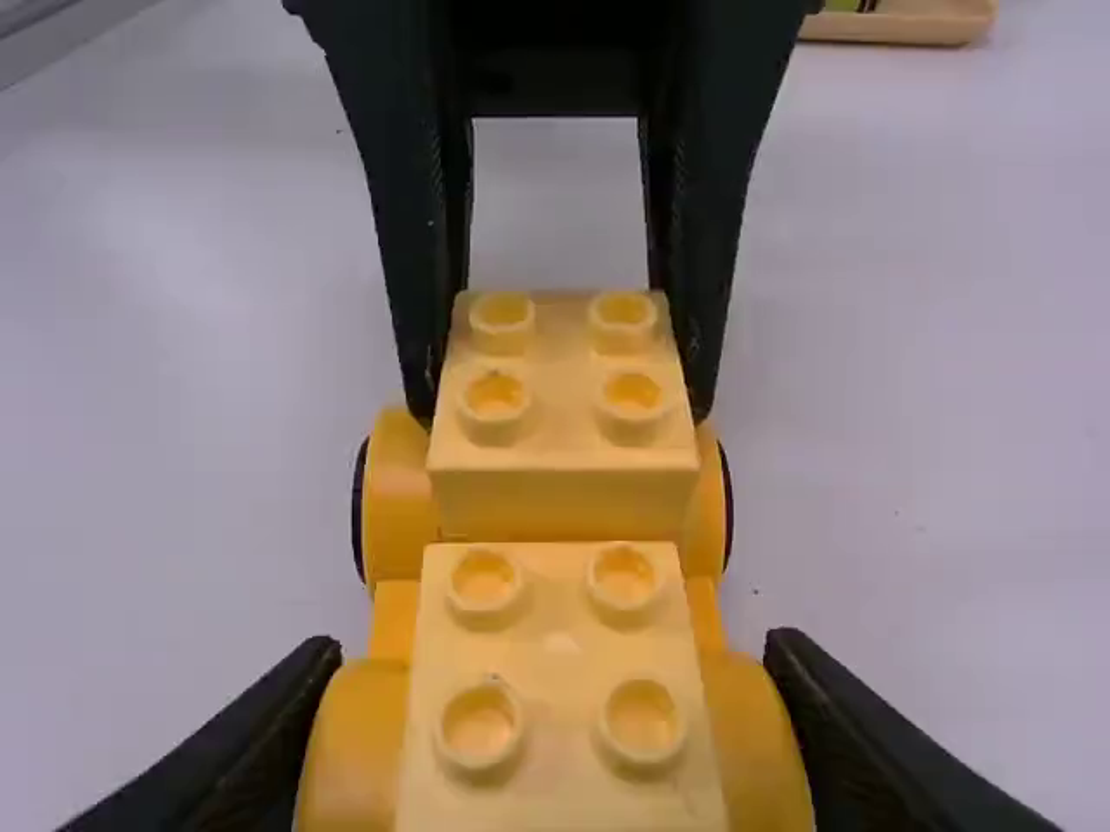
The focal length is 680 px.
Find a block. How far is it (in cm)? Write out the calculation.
Location: (561, 718)
Edge pixels: (411, 687), (701, 687)
Apparent size = 701 - 411 = 290 px
Physical size ≈ 3.1 cm
Distance from the camera = focal length · physical size / apparent size = 680 · 3.1 / 290 = 7.3 cm
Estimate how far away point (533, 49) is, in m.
0.127
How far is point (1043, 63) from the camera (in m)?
0.341
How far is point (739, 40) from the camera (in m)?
0.085
